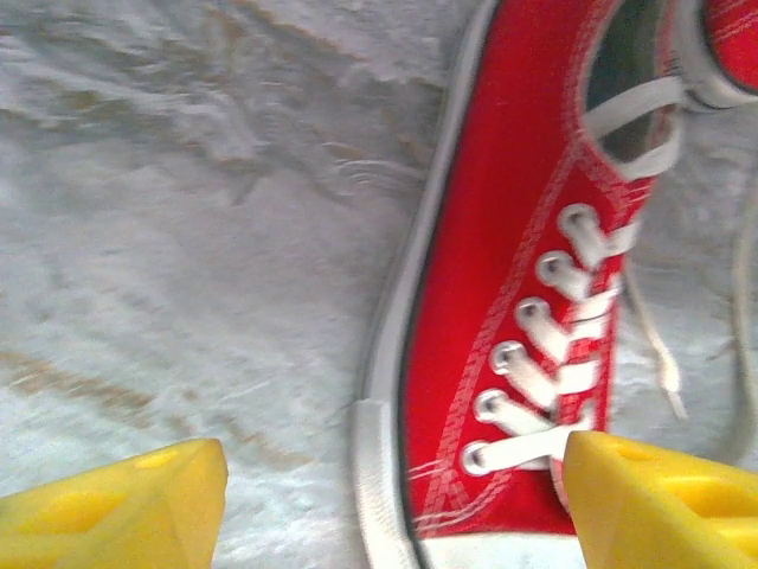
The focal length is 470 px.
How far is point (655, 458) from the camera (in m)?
0.08
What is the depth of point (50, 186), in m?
0.13
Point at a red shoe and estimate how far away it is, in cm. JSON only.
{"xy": [490, 362], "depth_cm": 14.0}
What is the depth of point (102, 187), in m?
0.14
